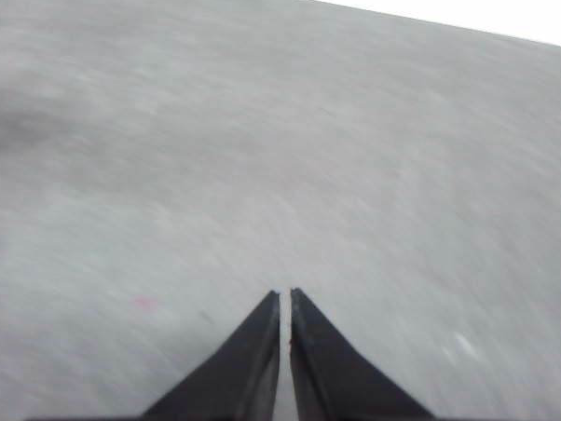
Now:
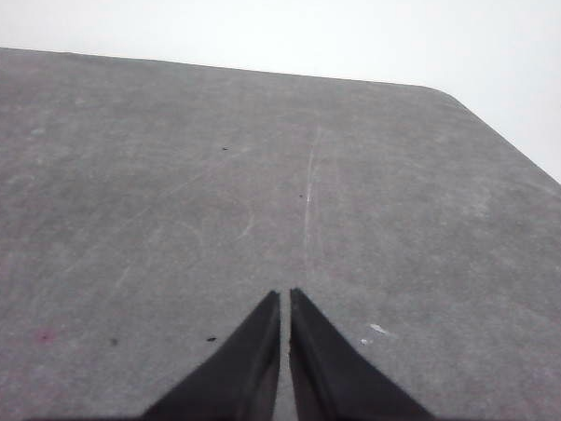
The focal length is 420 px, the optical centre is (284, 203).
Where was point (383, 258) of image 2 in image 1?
[480, 264]
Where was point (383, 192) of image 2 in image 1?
[490, 181]
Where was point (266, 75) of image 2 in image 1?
[372, 17]
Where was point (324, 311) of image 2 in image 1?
[410, 317]
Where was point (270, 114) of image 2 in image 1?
[373, 68]
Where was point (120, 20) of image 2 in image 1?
out of view
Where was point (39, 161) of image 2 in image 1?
[142, 107]
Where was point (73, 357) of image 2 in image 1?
[168, 326]
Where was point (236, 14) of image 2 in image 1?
out of view
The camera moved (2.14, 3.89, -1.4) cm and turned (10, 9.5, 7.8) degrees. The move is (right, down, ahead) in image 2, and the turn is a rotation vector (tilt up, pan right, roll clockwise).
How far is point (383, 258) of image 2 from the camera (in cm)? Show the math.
In image 1: (480, 264)
Lens distortion: small
With the camera's turn undone = (480, 264) rotated by (-10, -9.5, -7.8) degrees = (417, 313)
Shift in y = 313 − 258 = 55 px
Pixels from centre = 313 − 203 = 110 px
Depth = (focal length × move down − pixels from centre × move ahead) / shift = (420 × 3.89 − 110 × (-1.4)) / 55 = (1633.8 − (-154)) / 55 = 1787.8 / 55 = 32.5 cm
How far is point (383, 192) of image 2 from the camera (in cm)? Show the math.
In image 1: (490, 181)
Lens distortion: small
With the camera's turn undone = (490, 181) rotated by (-10, -9.5, -7.8) degrees = (410, 232)
Shift in y = 232 − 192 = 40 px
Pixels from centre = 232 − 203 = 29 px
Depth = (focal length × move down − pixels from centre × move ahead) / shift = (420 × 3.89 − 29 × (-1.4)) / 40 = (1633.8 − (-40.6)) / 40 = 1674.4 / 40 = 41.9 cm
